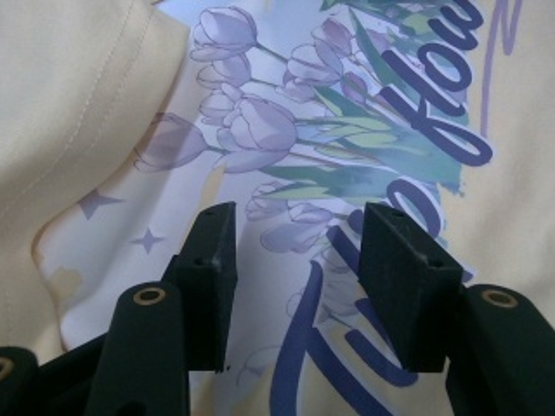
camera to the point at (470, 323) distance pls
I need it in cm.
6.5
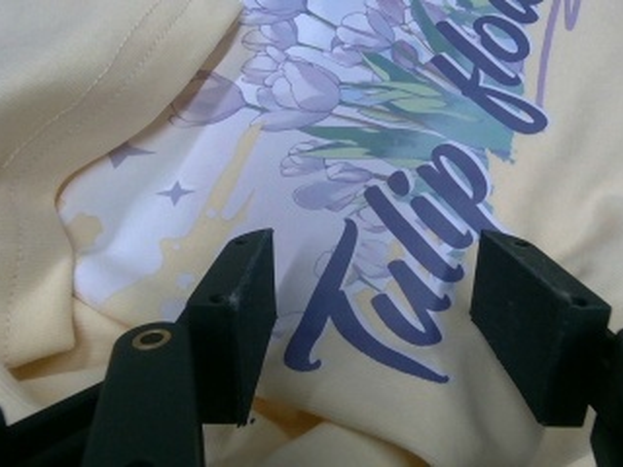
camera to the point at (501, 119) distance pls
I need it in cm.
12.8
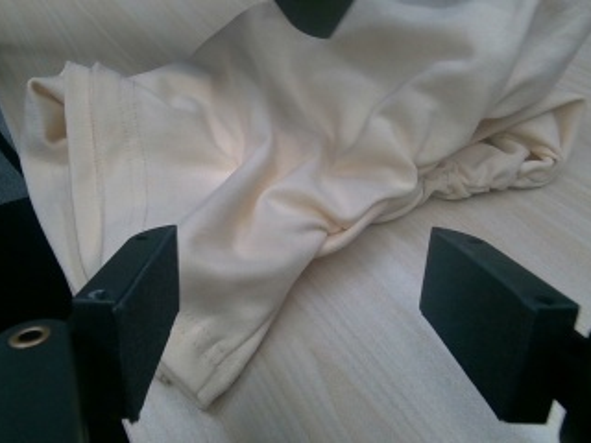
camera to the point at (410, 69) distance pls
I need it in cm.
17.1
